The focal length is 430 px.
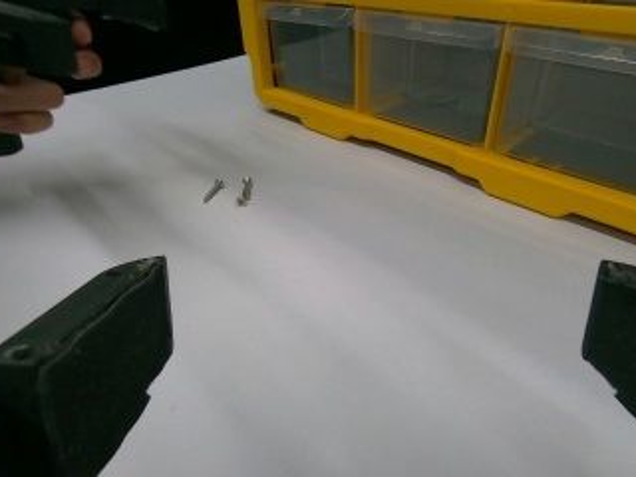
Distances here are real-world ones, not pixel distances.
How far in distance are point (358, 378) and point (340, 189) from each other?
16.0 cm

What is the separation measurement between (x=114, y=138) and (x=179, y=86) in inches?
6.50

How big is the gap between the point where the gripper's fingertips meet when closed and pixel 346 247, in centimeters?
14.2

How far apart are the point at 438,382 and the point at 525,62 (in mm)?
193

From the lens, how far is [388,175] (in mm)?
324

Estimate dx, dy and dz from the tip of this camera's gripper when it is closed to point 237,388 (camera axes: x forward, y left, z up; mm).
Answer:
(69, 46, -56)

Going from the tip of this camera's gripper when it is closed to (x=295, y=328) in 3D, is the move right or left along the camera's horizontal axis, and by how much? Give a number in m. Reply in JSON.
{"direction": "left", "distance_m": 0.024}

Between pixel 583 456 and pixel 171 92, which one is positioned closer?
pixel 583 456

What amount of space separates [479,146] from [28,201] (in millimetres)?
331

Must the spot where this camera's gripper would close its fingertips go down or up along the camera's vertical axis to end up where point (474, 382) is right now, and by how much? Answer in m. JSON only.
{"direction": "down", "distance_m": 0.052}

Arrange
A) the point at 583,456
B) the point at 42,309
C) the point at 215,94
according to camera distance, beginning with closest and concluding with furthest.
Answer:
the point at 583,456
the point at 42,309
the point at 215,94

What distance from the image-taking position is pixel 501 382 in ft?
0.567

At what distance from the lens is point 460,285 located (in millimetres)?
221

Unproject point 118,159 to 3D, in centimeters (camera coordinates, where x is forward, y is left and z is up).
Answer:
(37.8, 17.2, 6.8)

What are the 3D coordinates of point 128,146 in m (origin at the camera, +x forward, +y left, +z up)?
(0.404, 0.175, 0.085)

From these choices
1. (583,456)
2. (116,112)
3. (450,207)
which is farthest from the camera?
(116,112)

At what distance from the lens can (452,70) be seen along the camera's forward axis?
0.946ft

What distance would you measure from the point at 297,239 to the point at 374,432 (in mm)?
132

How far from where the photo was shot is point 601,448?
148 millimetres

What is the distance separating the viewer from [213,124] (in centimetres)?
43.6

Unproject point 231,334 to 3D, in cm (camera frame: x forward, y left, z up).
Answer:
(20.6, 4.1, -4.6)

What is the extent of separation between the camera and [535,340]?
18.8 cm

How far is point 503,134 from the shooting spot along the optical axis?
279 millimetres

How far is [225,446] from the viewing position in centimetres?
16.1

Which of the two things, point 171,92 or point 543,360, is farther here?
point 171,92

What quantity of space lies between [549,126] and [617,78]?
0.043m

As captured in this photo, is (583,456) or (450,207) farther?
(450,207)
